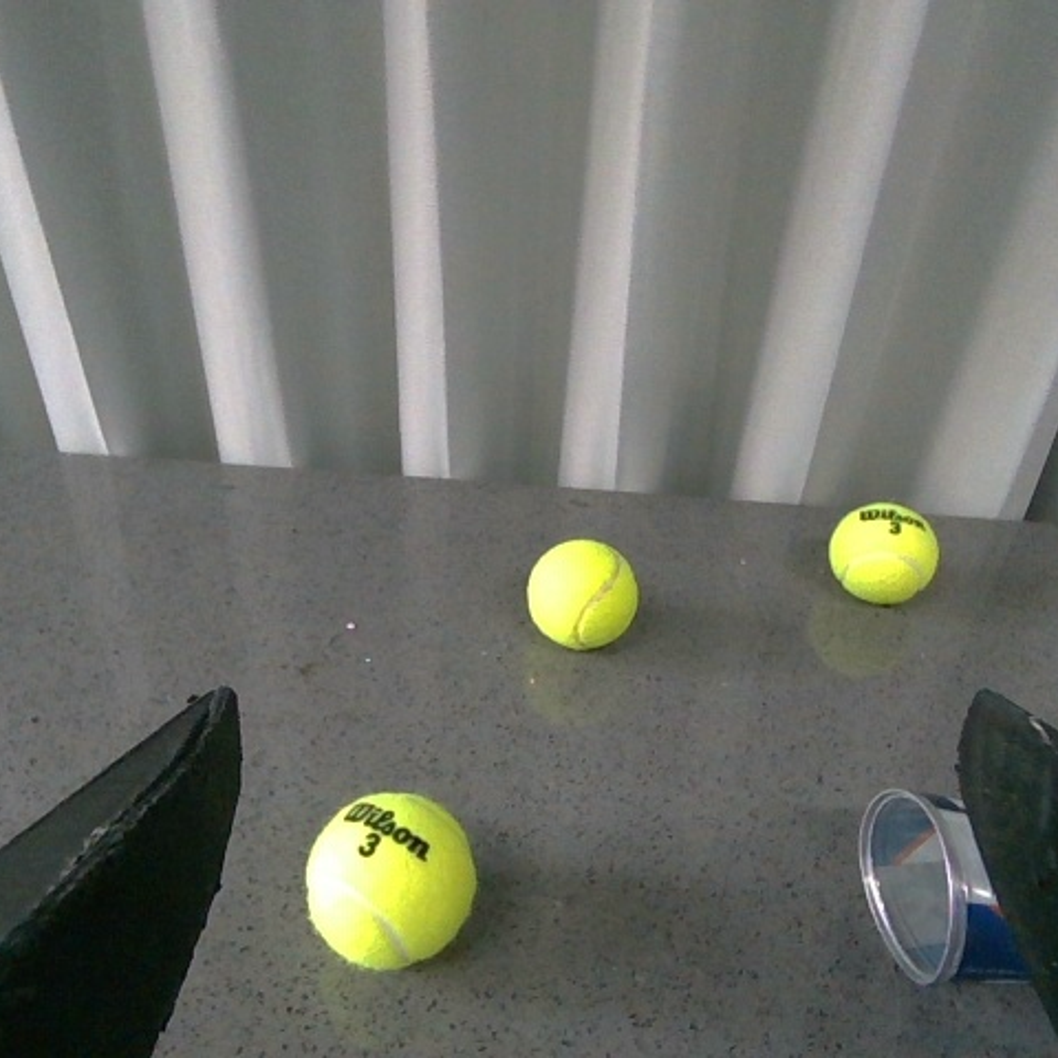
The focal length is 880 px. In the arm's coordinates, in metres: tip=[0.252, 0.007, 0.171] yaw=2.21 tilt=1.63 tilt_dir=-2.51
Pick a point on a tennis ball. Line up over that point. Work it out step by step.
Tennis ball: at (389, 865)
Spot straight below the gripper: below the picture
Gap right in the picture ≈ -0.050 m
Gap up in the picture ≈ 0.162 m
Picture right, in the arm's axes = (cos(yaw), sin(yaw)) = (cos(2.21), sin(2.21)) = (-0.597, 0.803)
Picture up, in the arm's axes = (-sin(yaw), cos(yaw)) = (-0.803, -0.597)
Move = gap right * picture right + gap up * picture up = -0.050 * (-0.597, 0.803) + 0.162 * (-0.803, -0.597) = (-0.100, -0.137) m
Target = tip + move = (0.252, 0.007) + (-0.100, -0.137) = (0.152, -0.130) m
Distance to move = sqrt((-0.100)^2 + (-0.137)^2) = 0.170 m
Lined up already (within 0.02 m)? 0.170 >= 0.02, so no
